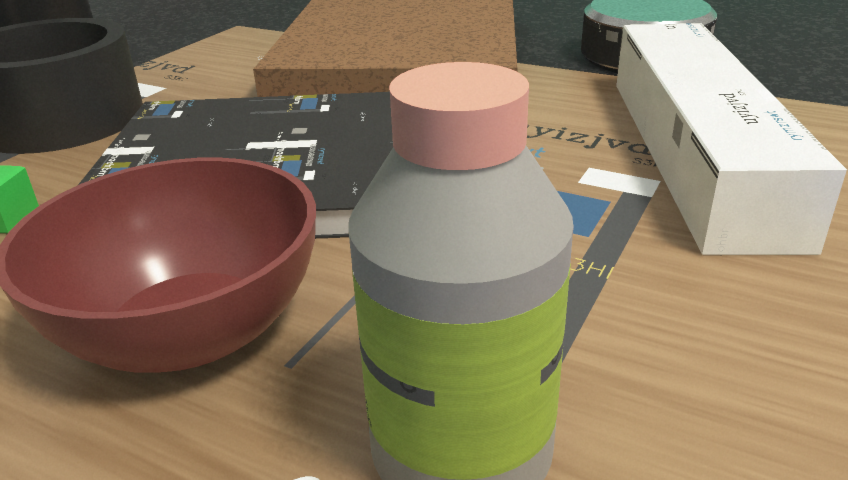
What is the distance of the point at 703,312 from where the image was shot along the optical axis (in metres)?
0.262

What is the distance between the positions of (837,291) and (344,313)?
18.3 cm

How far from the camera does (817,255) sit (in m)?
0.291

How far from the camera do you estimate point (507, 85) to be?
156mm

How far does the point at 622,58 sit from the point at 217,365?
30.7 centimetres

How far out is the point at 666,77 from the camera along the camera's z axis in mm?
356

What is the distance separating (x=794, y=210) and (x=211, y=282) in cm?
22.6

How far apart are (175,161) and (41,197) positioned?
115mm

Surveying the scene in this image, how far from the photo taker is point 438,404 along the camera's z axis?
0.563ft

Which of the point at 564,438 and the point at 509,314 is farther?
the point at 564,438

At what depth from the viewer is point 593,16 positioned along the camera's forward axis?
47.5 centimetres

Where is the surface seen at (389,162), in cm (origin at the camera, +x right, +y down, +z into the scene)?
(-0.8, -1.7, 16.4)

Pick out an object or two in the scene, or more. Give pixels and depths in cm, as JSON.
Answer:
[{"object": "bottle", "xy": [461, 283], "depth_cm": 15.2}]

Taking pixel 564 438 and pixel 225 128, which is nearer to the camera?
pixel 564 438

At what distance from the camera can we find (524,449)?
0.608ft

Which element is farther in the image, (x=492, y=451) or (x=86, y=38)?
(x=86, y=38)

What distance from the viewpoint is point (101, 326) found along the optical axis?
20.2cm

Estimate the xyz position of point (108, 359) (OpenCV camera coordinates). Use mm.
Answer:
(-93, 35, 215)
